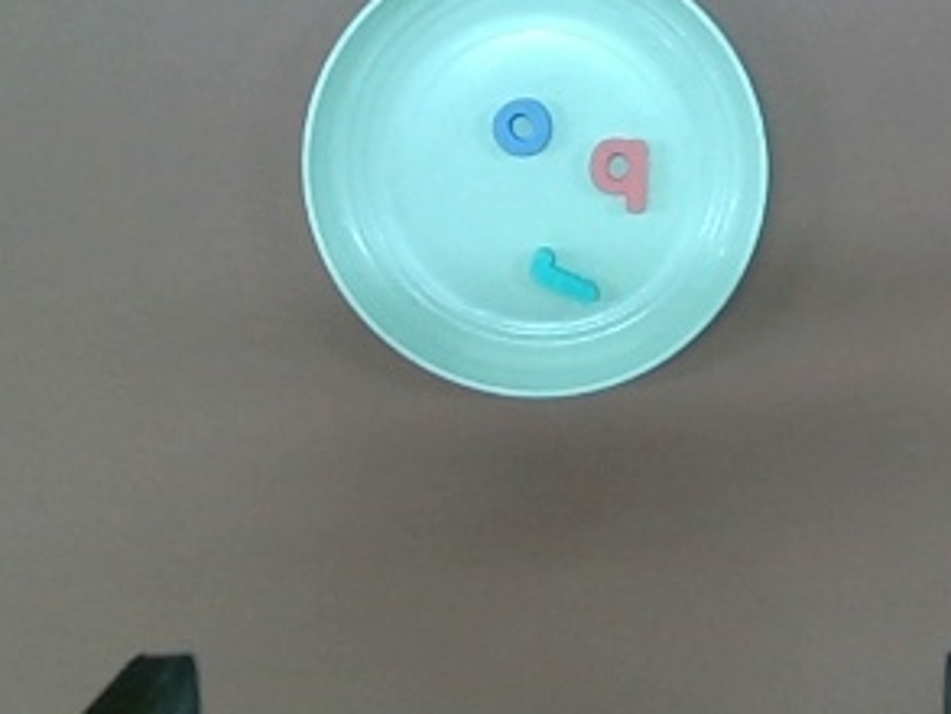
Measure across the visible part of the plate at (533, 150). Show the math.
Actual size ≈ 19.7 cm
Edges: (303, 167), (767, 167)
Apparent size = 767 - 303 = 464 px
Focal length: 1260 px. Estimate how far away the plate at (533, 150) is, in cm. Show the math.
Depth = focal length * actual size / apparent size = 1260 * 19.7 / 464 = 53.5 cm
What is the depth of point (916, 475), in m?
0.583
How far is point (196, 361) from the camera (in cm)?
57.2
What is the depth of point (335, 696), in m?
0.599
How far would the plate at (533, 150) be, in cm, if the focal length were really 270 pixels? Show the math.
Depth = focal length * actual size / apparent size = 270 * 19.7 / 464 = 11.5 cm
